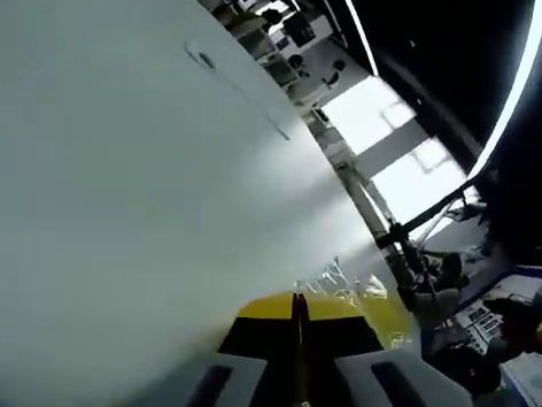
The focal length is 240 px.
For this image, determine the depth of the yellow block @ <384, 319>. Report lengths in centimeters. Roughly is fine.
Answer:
25 centimeters.
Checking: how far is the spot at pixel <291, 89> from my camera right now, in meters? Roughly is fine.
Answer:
The spot at pixel <291, 89> sits about 3.44 meters away.
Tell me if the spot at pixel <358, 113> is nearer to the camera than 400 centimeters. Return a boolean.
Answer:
false
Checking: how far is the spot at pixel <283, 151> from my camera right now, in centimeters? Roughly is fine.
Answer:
Looks like 41 centimeters.
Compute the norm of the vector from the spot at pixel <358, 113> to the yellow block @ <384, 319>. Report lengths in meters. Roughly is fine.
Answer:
Roughly 5.67 meters in a straight line.
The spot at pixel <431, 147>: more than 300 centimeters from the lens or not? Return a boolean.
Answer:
true
